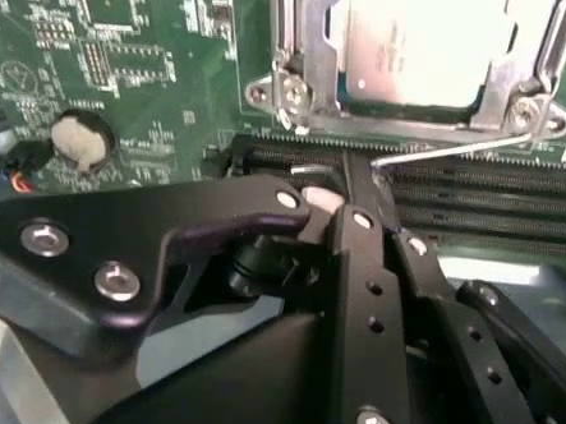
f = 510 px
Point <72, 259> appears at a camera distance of 2.9 inches.
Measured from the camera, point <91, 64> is 6.8 inches away.
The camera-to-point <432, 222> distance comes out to 7.4 inches.
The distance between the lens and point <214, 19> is 6.0 inches.
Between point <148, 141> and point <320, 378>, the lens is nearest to point <320, 378>.
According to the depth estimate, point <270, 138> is 7.0 inches from the camera.
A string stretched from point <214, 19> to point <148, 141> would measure 2.2 inches.
